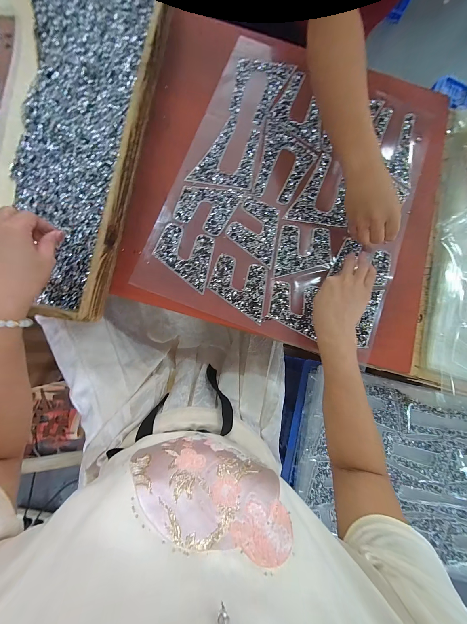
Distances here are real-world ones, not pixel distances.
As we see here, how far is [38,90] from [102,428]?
24.23 inches

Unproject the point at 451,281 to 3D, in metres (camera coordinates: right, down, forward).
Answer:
(0.405, -0.056, 0.420)

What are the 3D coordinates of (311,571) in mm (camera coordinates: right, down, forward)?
(63, 208, 182)

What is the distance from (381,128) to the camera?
0.450m

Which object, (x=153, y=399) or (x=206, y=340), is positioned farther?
(x=206, y=340)

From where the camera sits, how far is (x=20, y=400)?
11.78 inches

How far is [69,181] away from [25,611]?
0.496 meters

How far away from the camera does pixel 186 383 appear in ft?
1.644

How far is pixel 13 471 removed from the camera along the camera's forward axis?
30.2 centimetres

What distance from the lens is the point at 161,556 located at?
0.556 feet

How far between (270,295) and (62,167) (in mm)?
423

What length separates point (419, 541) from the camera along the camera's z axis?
0.769ft

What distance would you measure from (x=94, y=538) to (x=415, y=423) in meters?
0.771

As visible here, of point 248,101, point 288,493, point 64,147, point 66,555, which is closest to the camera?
point 66,555

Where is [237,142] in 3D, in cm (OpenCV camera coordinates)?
(0.7, -32.1, 42.9)

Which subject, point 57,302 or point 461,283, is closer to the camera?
point 57,302

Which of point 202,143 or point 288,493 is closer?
point 288,493

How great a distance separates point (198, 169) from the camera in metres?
0.420

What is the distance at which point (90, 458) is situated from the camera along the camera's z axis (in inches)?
16.32

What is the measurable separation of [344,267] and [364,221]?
0.258 ft

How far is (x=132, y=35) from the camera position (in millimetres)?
415

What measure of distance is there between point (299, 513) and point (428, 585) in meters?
0.107

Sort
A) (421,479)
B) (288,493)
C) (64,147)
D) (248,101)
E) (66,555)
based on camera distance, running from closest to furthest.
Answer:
(66,555), (288,493), (64,147), (248,101), (421,479)
